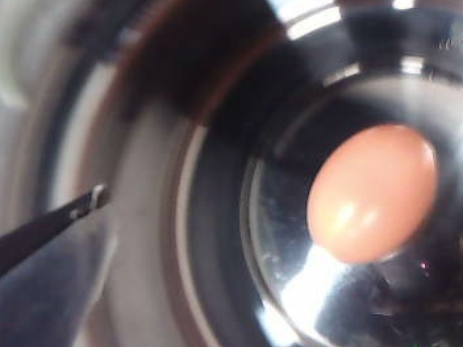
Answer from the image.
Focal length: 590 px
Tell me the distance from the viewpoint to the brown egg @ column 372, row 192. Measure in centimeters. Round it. 21 centimeters
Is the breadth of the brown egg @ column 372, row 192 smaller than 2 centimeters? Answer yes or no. no
